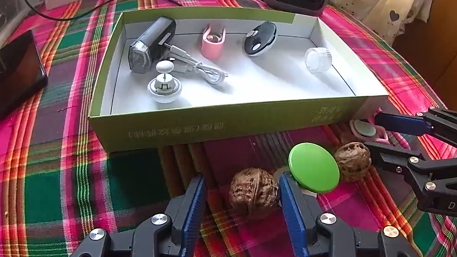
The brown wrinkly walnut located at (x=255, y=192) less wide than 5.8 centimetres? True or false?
true
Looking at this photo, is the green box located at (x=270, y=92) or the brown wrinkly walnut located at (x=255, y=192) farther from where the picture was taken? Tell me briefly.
The green box.
